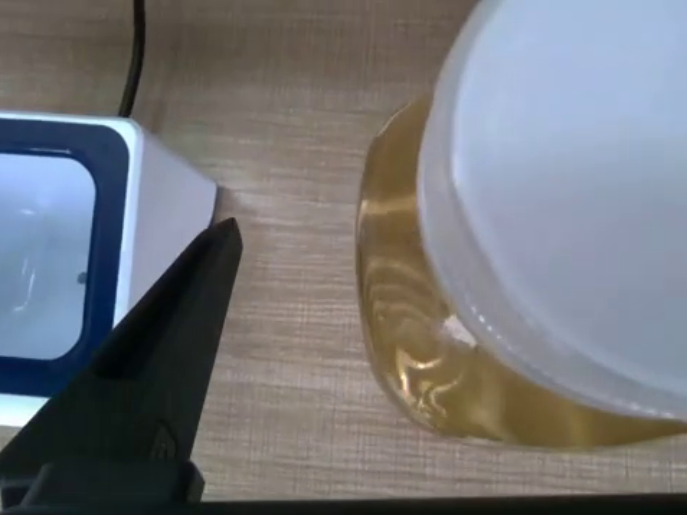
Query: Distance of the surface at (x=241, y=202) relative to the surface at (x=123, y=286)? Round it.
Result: 9 cm.
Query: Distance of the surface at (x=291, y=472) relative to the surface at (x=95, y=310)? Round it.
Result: 10 cm.
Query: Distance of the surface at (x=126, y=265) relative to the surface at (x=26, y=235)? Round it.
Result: 5 cm.
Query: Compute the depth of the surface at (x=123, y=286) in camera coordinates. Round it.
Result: 15 cm.
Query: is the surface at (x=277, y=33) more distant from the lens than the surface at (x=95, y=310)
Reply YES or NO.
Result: YES.
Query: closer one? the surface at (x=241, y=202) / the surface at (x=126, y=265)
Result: The surface at (x=126, y=265).
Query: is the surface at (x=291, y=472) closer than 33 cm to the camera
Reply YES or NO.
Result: YES.
